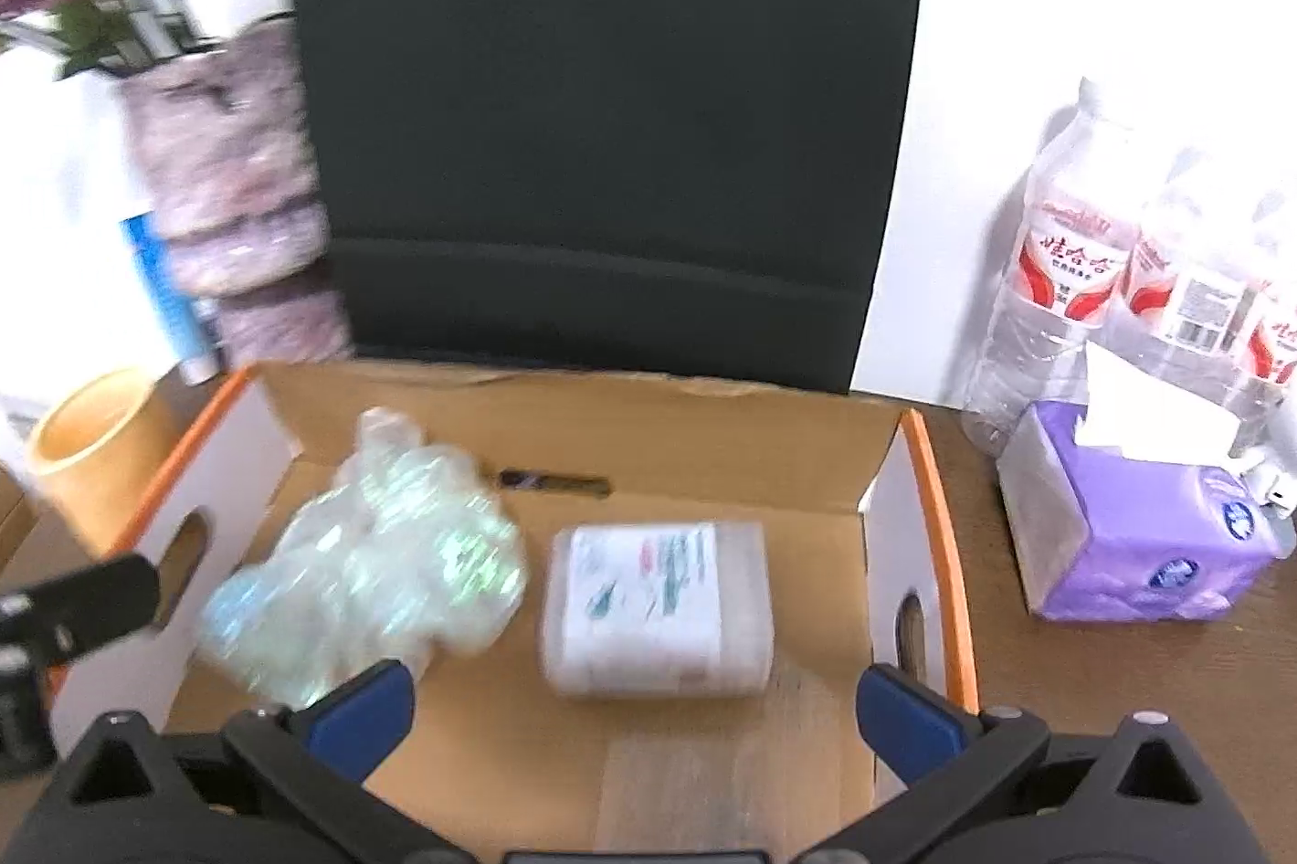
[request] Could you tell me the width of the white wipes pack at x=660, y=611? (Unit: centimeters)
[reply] Approx. 8.5 cm.
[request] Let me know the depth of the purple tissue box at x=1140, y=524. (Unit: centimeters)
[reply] Approx. 24.3 cm.
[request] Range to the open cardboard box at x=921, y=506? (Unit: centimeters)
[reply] Approx. 25.4 cm.
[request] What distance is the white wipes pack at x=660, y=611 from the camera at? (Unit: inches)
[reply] Approx. 9.6 in.
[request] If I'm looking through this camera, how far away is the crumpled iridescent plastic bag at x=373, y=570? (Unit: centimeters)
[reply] Approx. 25.6 cm.
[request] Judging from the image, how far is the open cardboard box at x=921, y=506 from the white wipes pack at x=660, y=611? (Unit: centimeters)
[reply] Approx. 11.2 cm.
